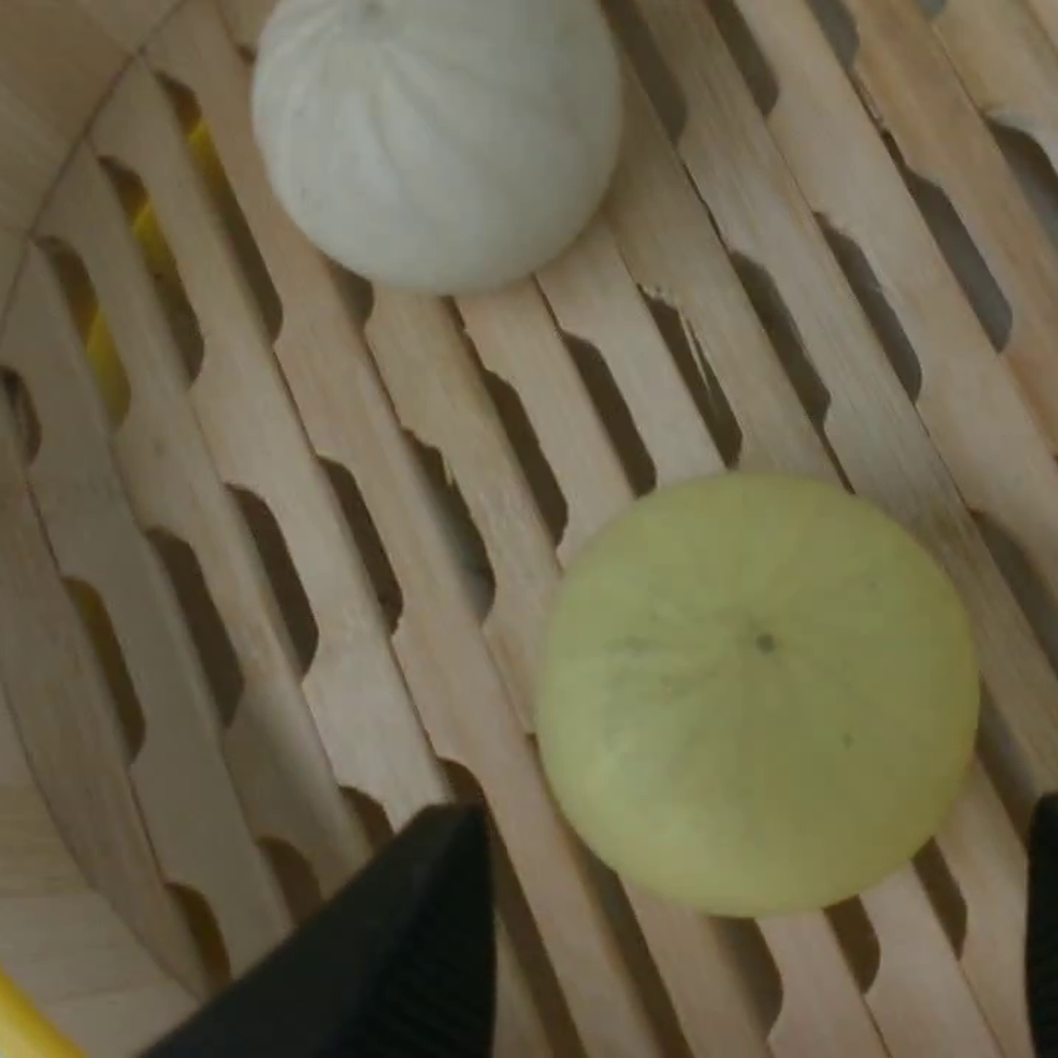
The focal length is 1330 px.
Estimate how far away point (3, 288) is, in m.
0.21
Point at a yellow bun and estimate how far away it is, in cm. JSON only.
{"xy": [757, 689], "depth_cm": 15.7}
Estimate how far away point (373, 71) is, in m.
0.18
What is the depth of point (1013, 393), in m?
0.19
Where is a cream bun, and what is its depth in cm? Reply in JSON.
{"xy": [437, 132], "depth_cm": 17.8}
